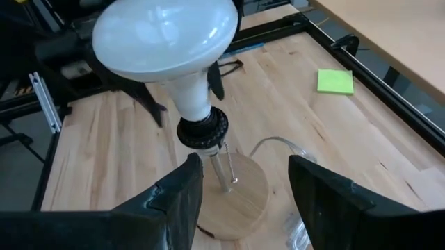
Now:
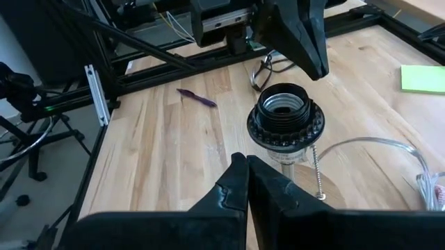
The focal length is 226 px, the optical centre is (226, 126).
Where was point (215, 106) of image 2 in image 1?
[165, 110]
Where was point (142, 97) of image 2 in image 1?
[95, 102]
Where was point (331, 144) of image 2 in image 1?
[261, 138]
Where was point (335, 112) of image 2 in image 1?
[266, 111]
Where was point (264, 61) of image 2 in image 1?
hidden
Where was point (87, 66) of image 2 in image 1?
[32, 74]
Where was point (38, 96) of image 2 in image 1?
out of view
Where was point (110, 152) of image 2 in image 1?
[65, 158]
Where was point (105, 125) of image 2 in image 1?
[57, 132]
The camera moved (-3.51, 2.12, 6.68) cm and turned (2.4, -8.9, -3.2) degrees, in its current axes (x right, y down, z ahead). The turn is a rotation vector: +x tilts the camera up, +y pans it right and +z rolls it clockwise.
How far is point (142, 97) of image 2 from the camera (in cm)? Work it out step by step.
In image 1: (95, 102)
Lens distortion: small
Without the rotation = (95, 102) rotated by (-2.4, 8.9, 3.2) degrees = (140, 107)
Disparity in y = 107 - 97 = 10 px
Pixels from centre = 107 - 126 = -19 px
Depth = (focal length × move down - pixels from centre × move ahead) / disparity = (226 × 2.12 - (-19) × 6.68) / 10 = (479.12 - (-126.92)) / 10 = 606.04 / 10 = 60.6 cm
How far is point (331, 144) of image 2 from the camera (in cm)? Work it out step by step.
In image 1: (261, 138)
Lens distortion: small
Without the rotation = (261, 138) rotated by (-2.4, 8.9, 3.2) degrees = (297, 151)
Disparity in x = 297 - 331 = -34 px
Pixels from centre = 297 - 226 = 71 px
Depth = (focal length × move right - pixels from centre × move ahead) / disparity = (226 × (-3.51) - 71 × 6.68) / (-34) = (-793.26 - 474.28) / (-34) = -1267.54 / (-34) = 37.3 cm
